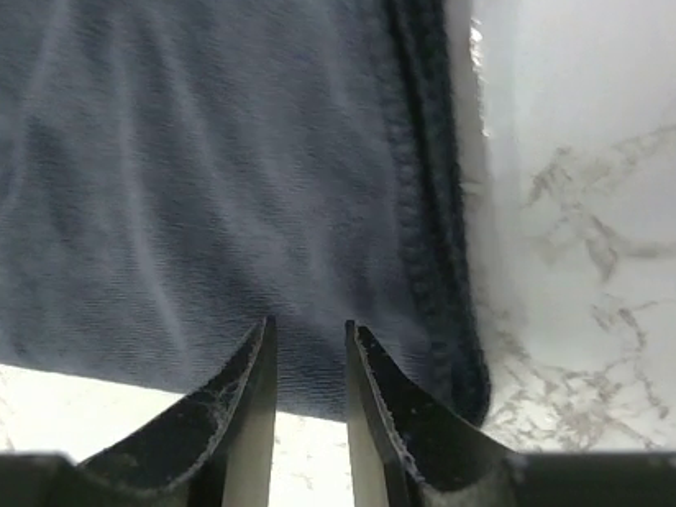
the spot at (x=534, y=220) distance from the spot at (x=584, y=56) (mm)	35
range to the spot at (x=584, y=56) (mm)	123
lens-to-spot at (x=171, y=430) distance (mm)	86
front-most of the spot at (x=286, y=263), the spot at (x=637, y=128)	spot at (x=637, y=128)
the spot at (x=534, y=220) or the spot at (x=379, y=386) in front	spot at (x=379, y=386)
